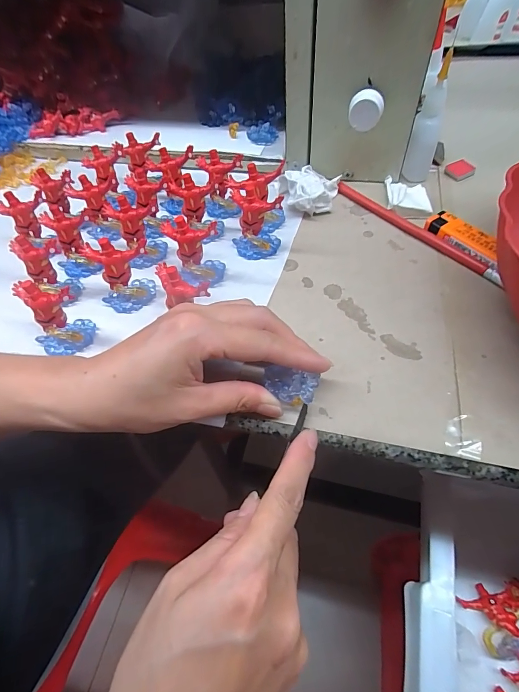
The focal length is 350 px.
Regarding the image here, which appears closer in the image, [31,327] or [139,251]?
[139,251]

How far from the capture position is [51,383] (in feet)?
0.574

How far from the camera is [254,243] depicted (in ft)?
0.928

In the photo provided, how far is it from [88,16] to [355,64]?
358 mm

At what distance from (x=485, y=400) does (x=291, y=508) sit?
0.125 meters

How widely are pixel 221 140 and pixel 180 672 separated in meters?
0.417

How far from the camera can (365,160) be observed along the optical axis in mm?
316

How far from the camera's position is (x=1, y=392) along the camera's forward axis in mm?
176

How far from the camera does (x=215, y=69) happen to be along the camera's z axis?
1.472ft

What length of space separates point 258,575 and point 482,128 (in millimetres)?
464

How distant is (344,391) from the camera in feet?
0.681

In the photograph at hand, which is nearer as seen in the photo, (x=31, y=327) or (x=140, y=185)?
(x=31, y=327)

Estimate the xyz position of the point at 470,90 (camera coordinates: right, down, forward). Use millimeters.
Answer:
(243, -295, 408)

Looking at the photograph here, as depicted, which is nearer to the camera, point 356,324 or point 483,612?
point 356,324

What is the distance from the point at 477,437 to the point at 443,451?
19 mm

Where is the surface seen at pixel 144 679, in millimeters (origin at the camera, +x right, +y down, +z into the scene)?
(-41, 119, 127)

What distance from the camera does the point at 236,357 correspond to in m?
0.175

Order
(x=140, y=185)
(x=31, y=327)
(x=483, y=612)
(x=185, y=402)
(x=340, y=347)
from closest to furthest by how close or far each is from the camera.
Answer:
(x=185, y=402) → (x=340, y=347) → (x=31, y=327) → (x=140, y=185) → (x=483, y=612)

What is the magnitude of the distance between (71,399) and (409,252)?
25.2cm

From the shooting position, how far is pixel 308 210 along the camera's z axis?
299 millimetres

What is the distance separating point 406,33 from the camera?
0.797 ft

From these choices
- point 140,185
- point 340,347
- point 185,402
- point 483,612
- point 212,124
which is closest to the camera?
point 185,402

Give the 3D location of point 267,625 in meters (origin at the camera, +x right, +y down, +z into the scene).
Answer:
(0.003, 0.105, 0.133)
